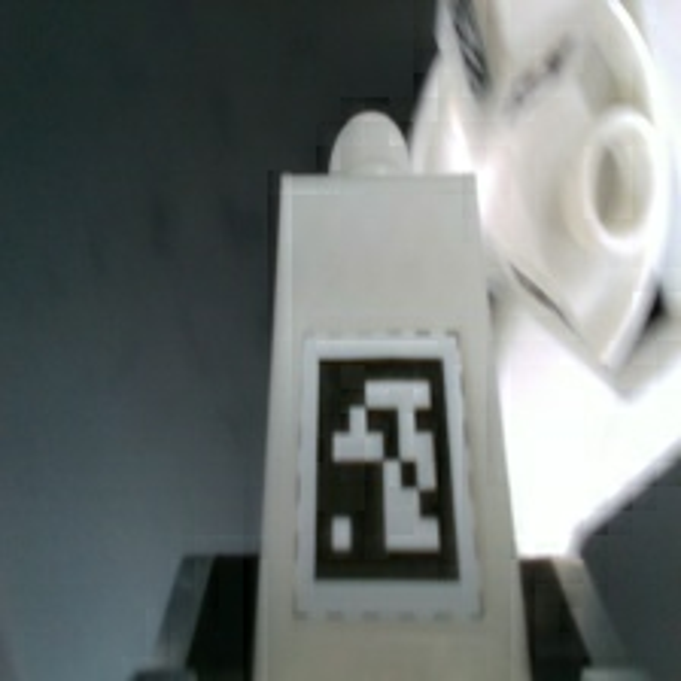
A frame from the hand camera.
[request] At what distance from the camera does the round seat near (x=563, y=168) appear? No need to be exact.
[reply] 21 cm
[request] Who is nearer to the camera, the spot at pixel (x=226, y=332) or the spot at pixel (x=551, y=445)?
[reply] the spot at pixel (x=551, y=445)
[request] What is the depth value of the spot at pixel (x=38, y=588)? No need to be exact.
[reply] 23 cm
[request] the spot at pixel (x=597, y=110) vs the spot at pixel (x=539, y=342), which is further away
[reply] the spot at pixel (x=597, y=110)
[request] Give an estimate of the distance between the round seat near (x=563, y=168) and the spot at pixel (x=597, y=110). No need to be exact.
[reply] 2 cm
